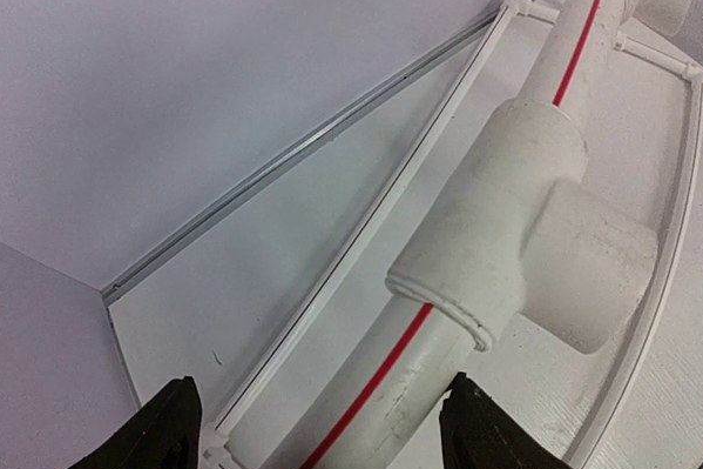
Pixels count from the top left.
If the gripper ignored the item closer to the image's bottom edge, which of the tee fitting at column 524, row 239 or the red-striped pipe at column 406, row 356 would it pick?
the tee fitting

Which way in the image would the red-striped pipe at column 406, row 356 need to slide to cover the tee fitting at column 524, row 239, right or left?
right

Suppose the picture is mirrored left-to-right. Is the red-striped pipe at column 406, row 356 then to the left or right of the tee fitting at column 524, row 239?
right

